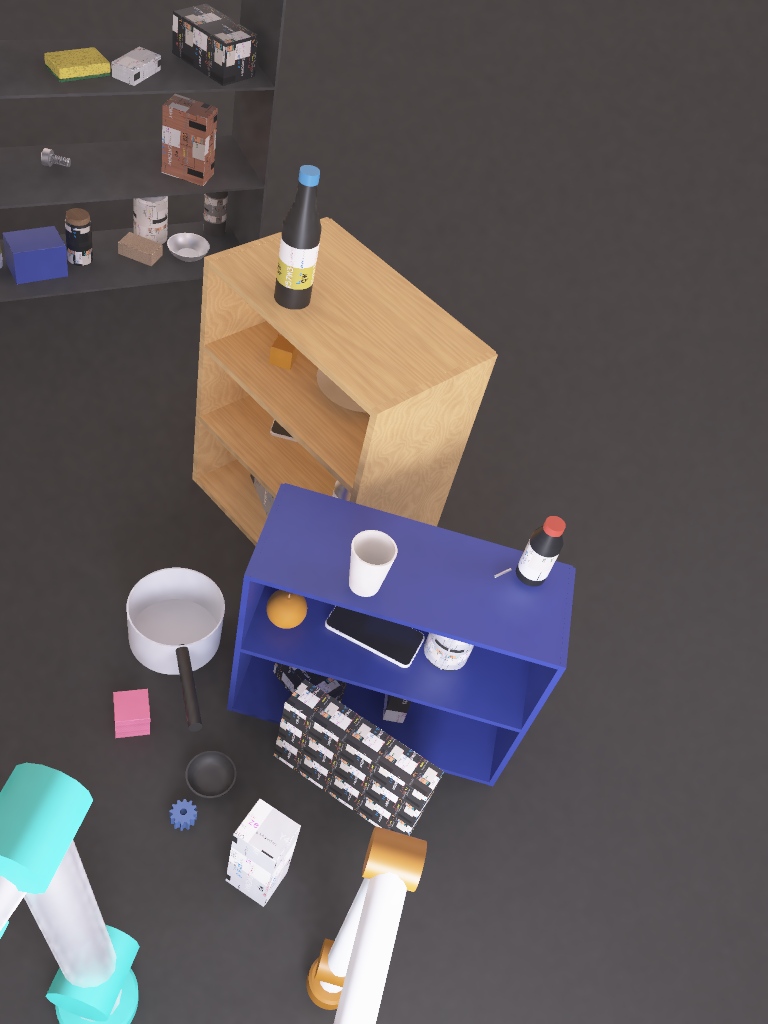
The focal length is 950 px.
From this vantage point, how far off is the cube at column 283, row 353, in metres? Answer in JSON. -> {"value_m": 1.7}
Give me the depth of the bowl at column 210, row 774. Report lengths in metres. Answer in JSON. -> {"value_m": 1.6}
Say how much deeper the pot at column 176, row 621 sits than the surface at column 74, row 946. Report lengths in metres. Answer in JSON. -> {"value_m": 0.7}
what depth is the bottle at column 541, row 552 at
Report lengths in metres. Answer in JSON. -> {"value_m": 1.4}
